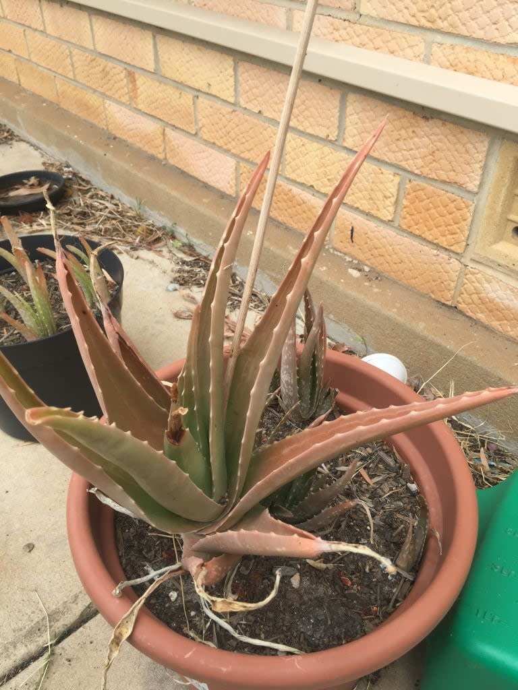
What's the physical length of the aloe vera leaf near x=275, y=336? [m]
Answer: 0.360 m
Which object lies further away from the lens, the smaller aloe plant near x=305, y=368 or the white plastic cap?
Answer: The white plastic cap
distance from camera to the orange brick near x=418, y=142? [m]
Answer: 1.157 m
